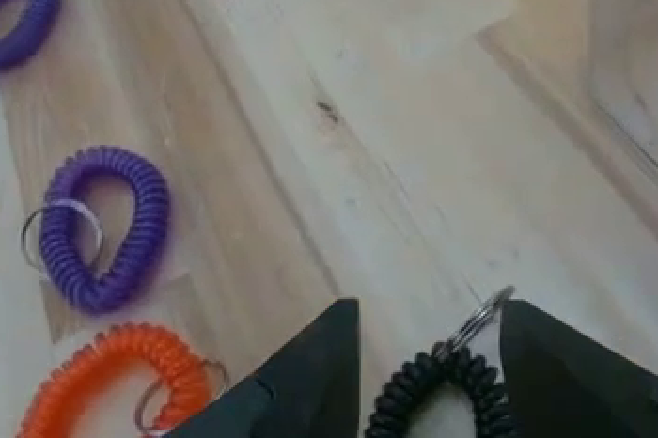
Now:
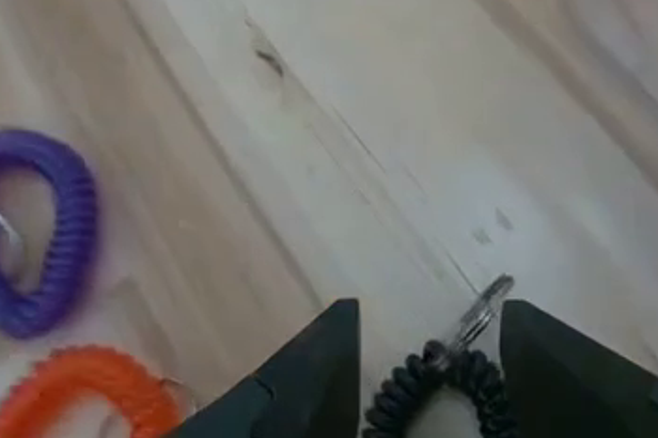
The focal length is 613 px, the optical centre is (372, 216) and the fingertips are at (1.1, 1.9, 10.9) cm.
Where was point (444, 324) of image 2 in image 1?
[452, 331]
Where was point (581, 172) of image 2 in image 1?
[585, 214]
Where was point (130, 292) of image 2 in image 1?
[185, 285]
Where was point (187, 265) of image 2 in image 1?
[236, 267]
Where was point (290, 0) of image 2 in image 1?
[350, 65]
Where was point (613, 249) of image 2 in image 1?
[609, 279]
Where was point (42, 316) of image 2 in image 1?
[110, 297]
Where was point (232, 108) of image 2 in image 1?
[291, 145]
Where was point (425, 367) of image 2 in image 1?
[431, 363]
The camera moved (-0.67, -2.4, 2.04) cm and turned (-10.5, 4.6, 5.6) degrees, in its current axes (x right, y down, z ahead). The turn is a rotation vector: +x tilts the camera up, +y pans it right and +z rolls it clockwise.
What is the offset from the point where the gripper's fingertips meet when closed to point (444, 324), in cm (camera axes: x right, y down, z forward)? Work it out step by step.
In image 1: (452, 331)
Lens distortion: small
Without the rotation = (452, 331) rotated by (10.5, -4.6, -5.6) degrees = (407, 211)
Disparity in y = 211 - 324 = -113 px
Pixels from centre = 211 - 216 = -5 px
Depth = (focal length × move down - pixels from centre × move ahead) / disparity = (613 × (-2.4) - (-5) × 2.04) / (-113) = (-1471.2 - (-10.2)) / (-113) = -1461 / (-113) = 12.9 cm
Right of the camera = (x - centre x) × depth / focal length = (444 - 372) × 12.9 / 613 = 1.5 cm
Down from the camera = (y - centre y) × depth / focal length = (324 - 216) × 12.9 / 613 = 2.3 cm
Offset = (right, down, depth) - fingertips = (1.5, 2.3, 12.9) - (1.1, 1.9, 10.9) = (0.4, 0.4, 2.0) cm
Is that point where the fingertips would close? no
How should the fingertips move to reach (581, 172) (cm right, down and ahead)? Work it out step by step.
In image 1: (585, 214)
Lens distortion: small
Without the rotation = (585, 214) rotated by (10.5, -4.6, -5.6) degrees = (528, 83)
Disparity in y = 83 - 172 = -89 px
Pixels from centre = 83 - 216 = -133 px
Depth = (focal length × move down - pixels from centre × move ahead) / disparity = (613 × (-2.4) - (-133) × 2.04) / (-89) = (-1471.2 - (-271.32)) / (-89) = -1199.88 / (-89) = 13.5 cm
Right of the camera = (x - centre x) × depth / focal length = (581 - 372) × 13.5 / 613 = 4.6 cm
Down from the camera = (y - centre y) × depth / focal length = (172 - 216) × 13.5 / 613 = -1.0 cm
Offset = (right, down, depth) - fingertips = (4.6, -1.0, 13.5) - (1.1, 1.9, 10.9) = (3.5, -2.9, 2.6) cm
Is that point where the fingertips would close? no
